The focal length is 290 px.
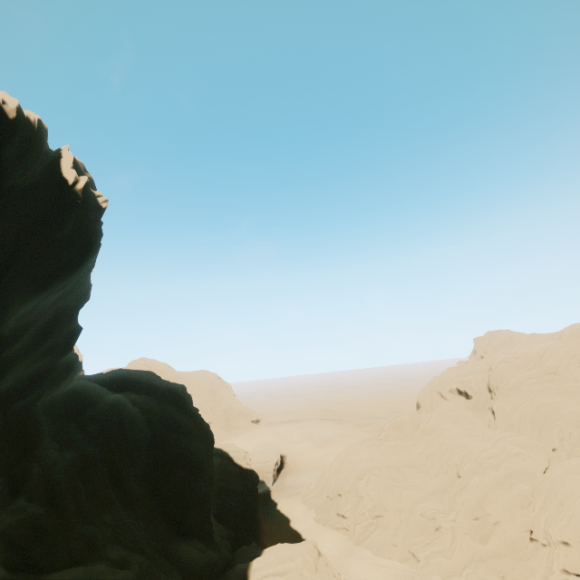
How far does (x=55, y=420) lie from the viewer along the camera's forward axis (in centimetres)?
2338

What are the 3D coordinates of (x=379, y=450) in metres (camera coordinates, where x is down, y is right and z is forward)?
(26.90, 14.93, 48.50)

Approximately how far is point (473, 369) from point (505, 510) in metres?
30.8

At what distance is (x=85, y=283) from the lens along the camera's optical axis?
70.1ft

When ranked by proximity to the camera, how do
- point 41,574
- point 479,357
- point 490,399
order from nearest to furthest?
1. point 41,574
2. point 490,399
3. point 479,357

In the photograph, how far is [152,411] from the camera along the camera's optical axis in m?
33.2

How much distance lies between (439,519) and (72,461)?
42654mm

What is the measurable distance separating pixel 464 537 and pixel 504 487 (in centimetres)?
801

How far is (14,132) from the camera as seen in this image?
44.6 feet

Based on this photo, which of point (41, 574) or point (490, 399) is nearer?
point (41, 574)

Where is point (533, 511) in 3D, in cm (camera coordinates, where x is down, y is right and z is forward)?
(2710, 2976, 3547)

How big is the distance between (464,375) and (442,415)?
11728 millimetres

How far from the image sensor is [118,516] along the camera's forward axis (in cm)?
2030

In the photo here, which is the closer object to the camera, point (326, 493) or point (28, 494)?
point (28, 494)

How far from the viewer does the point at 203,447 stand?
35.0m

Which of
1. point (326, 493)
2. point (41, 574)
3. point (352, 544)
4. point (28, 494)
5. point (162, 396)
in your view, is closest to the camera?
point (41, 574)

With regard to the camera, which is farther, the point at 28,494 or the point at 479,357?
the point at 479,357

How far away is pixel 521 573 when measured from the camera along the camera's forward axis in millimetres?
32594

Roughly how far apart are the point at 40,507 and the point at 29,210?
16106 mm

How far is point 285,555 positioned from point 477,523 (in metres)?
27.8

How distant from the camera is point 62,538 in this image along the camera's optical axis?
624 inches

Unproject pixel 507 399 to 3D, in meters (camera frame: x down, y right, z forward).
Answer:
(18.62, 37.00, 49.44)

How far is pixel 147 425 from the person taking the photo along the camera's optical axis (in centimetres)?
3142
